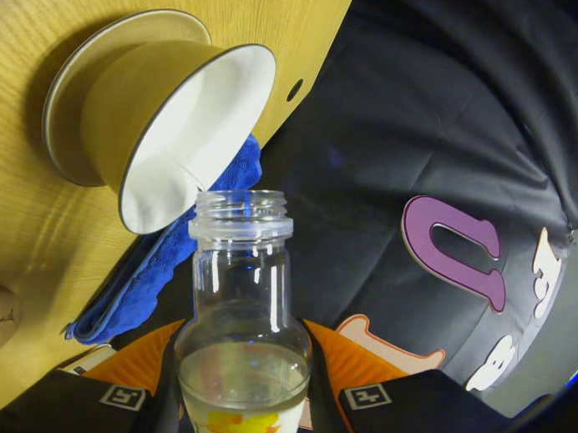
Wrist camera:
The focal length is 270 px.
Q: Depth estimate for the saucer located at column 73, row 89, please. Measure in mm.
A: 62 millimetres
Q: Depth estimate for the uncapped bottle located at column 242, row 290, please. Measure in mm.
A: 105 millimetres
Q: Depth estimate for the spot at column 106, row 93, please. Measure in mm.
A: 65 millimetres
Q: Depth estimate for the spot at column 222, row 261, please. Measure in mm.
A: 102 millimetres
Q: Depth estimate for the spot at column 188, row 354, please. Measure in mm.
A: 97 millimetres
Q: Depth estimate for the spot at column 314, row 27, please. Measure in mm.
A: 330 millimetres
